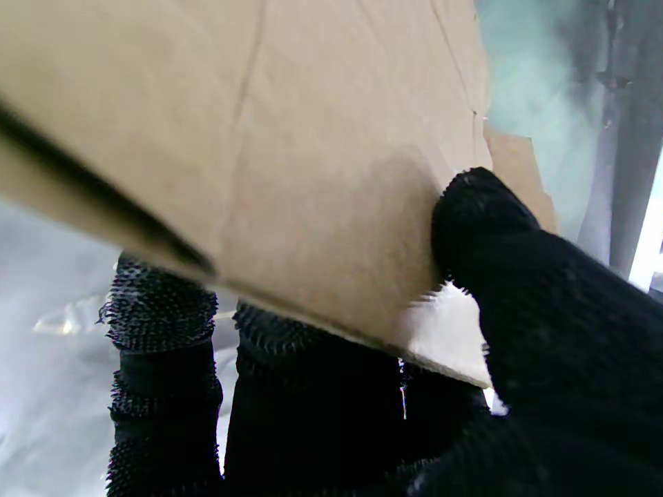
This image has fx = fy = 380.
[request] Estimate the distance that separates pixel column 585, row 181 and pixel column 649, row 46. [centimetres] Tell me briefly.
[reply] The distance from pixel column 585, row 181 to pixel column 649, row 46 is 35.0 centimetres.
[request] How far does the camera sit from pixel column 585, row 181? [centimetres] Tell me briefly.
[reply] Relative to the camera, pixel column 585, row 181 sits at a depth of 91.3 centimetres.
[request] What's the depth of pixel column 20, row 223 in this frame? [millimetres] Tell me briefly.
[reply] From the lens, pixel column 20, row 223 is about 463 millimetres away.
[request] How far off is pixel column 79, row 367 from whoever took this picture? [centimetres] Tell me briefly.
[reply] The camera sees pixel column 79, row 367 at a depth of 53.8 centimetres.
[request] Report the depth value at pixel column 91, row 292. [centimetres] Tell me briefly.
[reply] In this image, the depth of pixel column 91, row 292 is roughly 51.7 centimetres.
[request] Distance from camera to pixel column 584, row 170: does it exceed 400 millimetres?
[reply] Yes
